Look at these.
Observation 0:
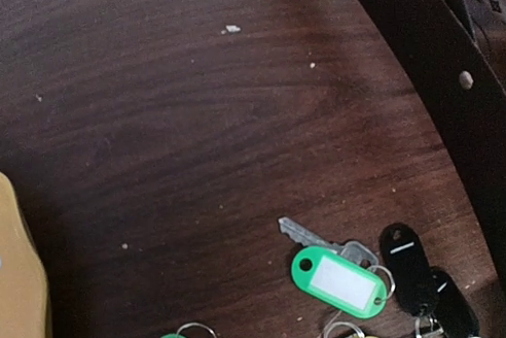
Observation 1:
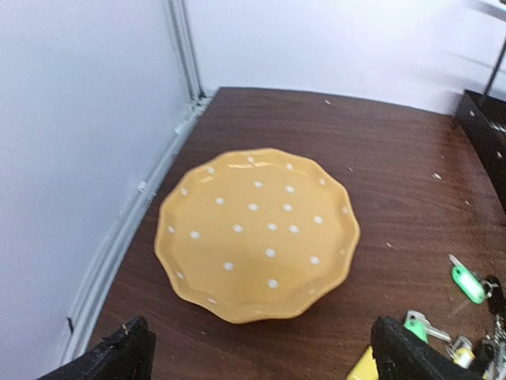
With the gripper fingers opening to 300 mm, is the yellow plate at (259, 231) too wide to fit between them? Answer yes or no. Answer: no
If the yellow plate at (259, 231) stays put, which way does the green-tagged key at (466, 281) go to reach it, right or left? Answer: left
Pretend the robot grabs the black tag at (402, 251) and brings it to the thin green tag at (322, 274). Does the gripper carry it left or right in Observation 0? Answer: left
